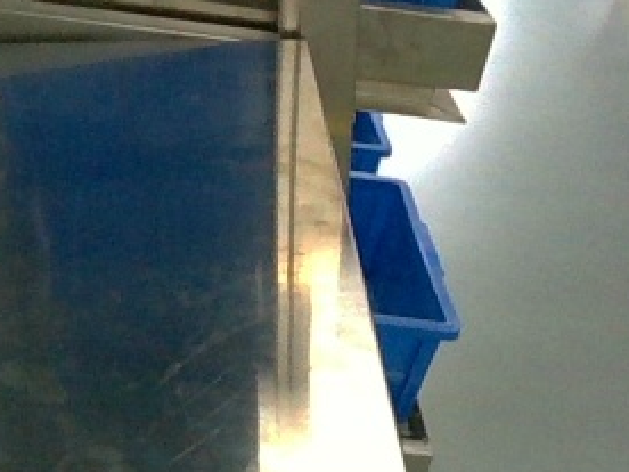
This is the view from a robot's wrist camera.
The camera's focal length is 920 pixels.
The camera sees the surface at (219, 361) at a depth of 42 centimetres.
As the crow flies, the surface at (26, 393) to the surface at (409, 331) is 76 centimetres.
Weighing the surface at (85, 302) against the surface at (409, 331) for camera distance, the nearer is the surface at (85, 302).
